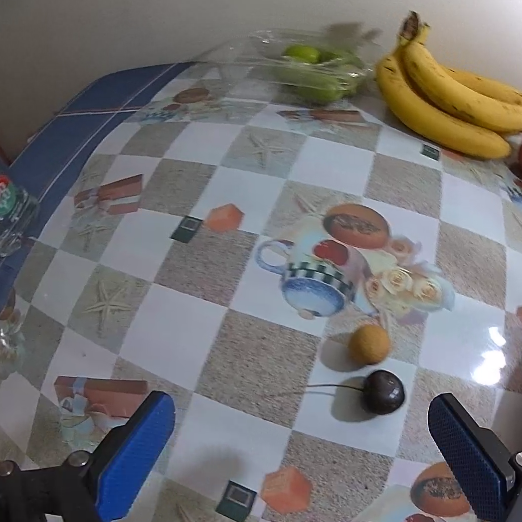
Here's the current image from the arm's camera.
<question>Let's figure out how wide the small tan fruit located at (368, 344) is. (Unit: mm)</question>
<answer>About 26 mm</answer>
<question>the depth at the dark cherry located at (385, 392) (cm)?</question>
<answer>About 16.2 cm</answer>
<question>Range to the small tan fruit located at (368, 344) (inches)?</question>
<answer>About 6.7 in</answer>
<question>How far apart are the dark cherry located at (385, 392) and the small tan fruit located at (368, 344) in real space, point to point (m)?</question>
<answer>About 0.029 m</answer>
